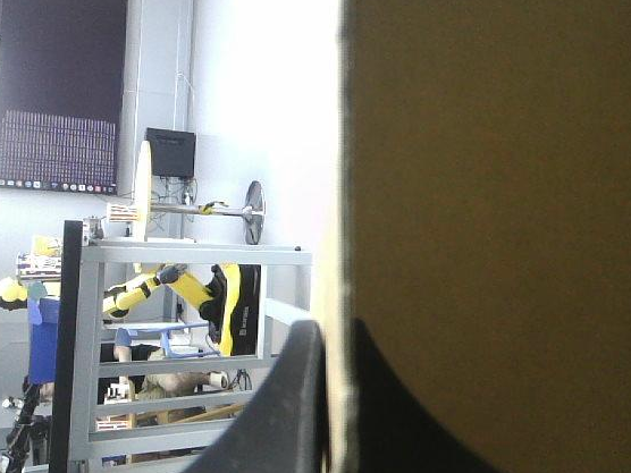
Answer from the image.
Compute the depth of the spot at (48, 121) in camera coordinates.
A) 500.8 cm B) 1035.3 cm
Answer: A
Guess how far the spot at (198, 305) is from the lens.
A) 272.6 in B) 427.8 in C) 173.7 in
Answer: C
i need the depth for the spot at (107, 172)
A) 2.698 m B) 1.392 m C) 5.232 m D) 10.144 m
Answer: C
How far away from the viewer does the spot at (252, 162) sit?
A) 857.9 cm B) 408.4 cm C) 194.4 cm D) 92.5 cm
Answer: B
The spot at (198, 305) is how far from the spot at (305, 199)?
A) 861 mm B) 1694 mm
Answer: B
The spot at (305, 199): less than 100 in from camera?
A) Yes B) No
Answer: B
